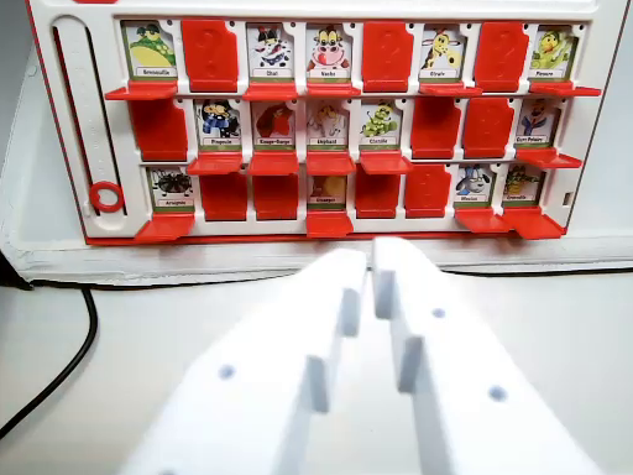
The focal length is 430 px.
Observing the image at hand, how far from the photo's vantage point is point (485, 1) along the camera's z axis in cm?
21.7

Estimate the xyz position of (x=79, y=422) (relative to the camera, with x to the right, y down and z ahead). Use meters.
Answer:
(-0.136, 0.106, 0.257)

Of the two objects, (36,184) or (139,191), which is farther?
(36,184)

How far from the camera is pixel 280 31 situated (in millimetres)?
223

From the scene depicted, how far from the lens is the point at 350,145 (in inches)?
9.88

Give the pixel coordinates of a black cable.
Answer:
[73,364]

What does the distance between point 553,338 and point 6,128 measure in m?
0.39

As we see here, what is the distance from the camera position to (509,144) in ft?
0.84

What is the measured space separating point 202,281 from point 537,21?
24.8cm

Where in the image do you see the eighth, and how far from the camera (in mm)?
(542,123), 256 mm

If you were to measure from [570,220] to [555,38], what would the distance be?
123 mm

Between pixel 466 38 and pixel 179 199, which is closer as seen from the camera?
pixel 466 38

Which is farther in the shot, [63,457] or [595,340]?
[595,340]

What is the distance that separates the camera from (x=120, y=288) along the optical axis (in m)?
0.28

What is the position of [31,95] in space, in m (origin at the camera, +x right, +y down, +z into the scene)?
(-0.207, -0.104, 0.310)

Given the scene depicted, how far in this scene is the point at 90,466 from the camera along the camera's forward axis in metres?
0.25

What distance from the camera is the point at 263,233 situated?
27.3 centimetres

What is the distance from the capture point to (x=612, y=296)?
0.971ft

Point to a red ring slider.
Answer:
(106, 194)

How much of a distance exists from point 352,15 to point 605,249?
0.758ft
